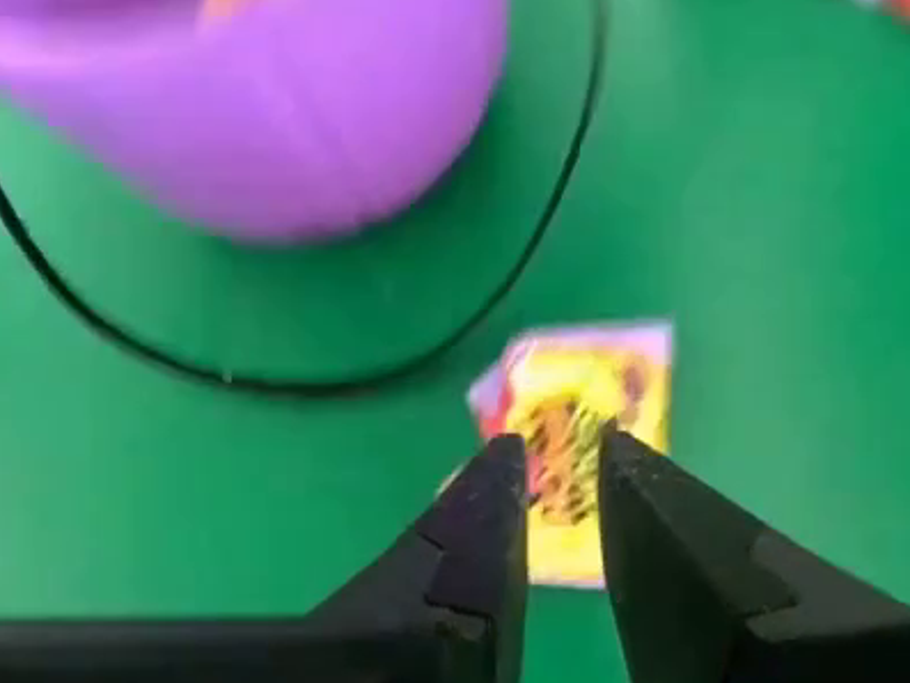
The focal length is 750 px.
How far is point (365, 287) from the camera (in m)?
0.27
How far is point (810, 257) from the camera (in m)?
0.26
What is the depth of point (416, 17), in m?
0.17
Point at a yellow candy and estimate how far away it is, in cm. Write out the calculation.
Location: (578, 402)
Endpoints: (570, 326), (570, 587)
Size in the image = 587 - 326 = 261 px
True size ≈ 8.5 cm
Distance = focal length * true size / size in the image = 750 * 8.5 / 261 = 24.4 cm
